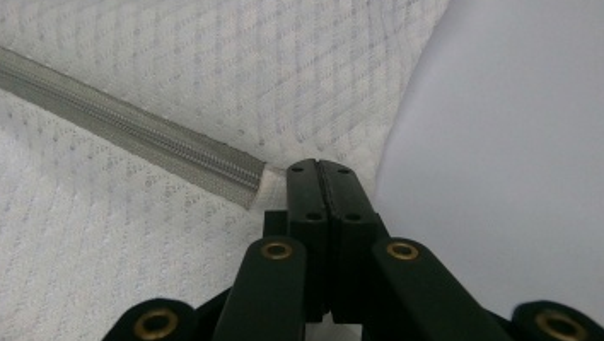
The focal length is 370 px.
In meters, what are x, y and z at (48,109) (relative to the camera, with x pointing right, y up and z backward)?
(-0.087, 0.021, -0.123)

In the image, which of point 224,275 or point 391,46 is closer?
point 224,275

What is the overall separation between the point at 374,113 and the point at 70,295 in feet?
0.338

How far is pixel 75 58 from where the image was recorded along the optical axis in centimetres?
12.8

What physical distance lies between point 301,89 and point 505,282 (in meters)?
0.087

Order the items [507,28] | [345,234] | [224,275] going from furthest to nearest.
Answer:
1. [507,28]
2. [224,275]
3. [345,234]

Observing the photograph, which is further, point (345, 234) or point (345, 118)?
point (345, 118)

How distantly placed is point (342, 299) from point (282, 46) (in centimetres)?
8.3

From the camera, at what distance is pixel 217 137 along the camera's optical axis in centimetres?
12.0

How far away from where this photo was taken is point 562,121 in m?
0.146

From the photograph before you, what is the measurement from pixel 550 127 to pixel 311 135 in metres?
0.095

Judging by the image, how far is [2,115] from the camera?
0.125 m

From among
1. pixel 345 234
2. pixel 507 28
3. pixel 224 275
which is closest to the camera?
pixel 345 234

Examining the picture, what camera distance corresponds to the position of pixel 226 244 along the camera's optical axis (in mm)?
104

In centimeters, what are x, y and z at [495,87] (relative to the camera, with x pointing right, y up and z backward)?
(7.6, 3.3, -15.0)

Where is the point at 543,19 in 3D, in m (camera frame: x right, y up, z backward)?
(0.107, 0.067, -0.170)

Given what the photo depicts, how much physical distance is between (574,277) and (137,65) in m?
0.157

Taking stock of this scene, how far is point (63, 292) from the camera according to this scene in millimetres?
96

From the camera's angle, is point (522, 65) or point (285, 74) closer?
point (285, 74)

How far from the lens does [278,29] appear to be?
0.407ft

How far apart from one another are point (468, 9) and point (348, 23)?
0.070 meters

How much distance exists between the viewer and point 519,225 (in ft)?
0.410

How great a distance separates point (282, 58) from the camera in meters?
0.122
